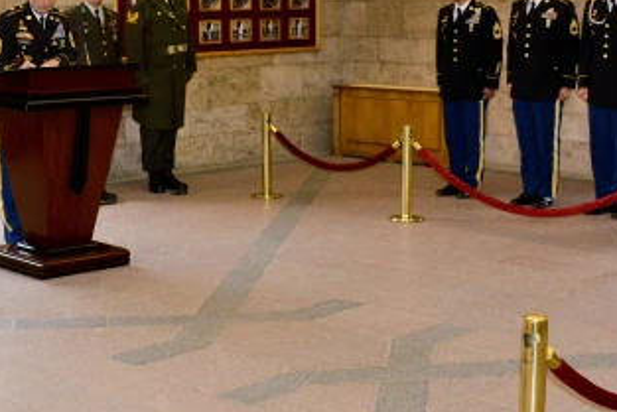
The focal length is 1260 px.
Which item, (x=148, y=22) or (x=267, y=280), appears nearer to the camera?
(x=267, y=280)

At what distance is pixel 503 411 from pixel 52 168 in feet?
9.44

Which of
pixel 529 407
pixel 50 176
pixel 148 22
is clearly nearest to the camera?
pixel 529 407

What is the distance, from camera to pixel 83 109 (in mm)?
6536

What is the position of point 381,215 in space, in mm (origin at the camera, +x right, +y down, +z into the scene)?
(485, 61, 8700)

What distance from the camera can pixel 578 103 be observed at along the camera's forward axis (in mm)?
10467

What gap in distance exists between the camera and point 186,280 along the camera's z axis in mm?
6704

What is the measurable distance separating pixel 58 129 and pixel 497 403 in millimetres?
2831

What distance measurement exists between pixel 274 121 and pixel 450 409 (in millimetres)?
6766

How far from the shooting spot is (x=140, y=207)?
8.95 meters

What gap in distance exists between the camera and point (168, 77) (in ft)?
30.7

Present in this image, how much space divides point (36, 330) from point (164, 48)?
13.3 ft

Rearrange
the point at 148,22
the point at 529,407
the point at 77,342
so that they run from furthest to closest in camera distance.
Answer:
the point at 148,22 → the point at 77,342 → the point at 529,407

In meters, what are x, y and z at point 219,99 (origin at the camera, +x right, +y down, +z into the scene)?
(-0.76, -0.91, 10.80)

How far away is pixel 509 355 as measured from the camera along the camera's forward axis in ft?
18.0

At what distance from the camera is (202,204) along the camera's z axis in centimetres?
912

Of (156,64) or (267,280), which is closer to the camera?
(267,280)

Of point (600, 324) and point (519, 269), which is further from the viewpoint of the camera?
point (519, 269)

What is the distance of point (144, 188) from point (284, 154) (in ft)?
6.31

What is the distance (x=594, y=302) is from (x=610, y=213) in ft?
8.32

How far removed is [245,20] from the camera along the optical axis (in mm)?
10964

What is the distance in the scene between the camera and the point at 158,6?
9271mm

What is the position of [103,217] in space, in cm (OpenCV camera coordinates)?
(-139, 8, 853)
